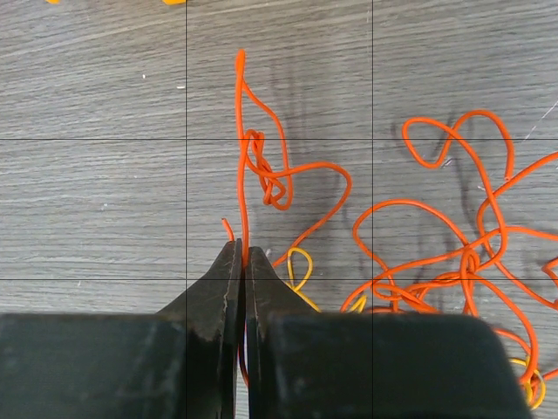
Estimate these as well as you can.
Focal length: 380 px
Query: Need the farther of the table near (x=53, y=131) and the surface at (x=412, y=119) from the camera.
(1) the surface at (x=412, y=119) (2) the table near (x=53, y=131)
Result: (2) the table near (x=53, y=131)
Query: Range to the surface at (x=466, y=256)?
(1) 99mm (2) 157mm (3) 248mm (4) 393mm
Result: (2) 157mm
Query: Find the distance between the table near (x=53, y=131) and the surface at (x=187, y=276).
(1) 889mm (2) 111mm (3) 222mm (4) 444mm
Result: (2) 111mm
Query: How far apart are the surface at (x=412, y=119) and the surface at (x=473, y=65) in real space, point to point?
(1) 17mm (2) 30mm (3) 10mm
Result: (2) 30mm
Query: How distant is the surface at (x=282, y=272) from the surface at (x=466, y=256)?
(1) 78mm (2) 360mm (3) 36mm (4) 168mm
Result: (1) 78mm
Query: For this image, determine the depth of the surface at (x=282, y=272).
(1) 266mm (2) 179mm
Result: (2) 179mm
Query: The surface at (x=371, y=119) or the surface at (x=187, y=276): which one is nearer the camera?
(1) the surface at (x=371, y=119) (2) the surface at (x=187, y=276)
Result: (1) the surface at (x=371, y=119)
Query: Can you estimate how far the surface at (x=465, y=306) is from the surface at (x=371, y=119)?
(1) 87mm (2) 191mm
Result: (1) 87mm
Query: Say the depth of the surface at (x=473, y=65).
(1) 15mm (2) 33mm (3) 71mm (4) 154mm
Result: (4) 154mm
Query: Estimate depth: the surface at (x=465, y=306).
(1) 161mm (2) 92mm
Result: (1) 161mm
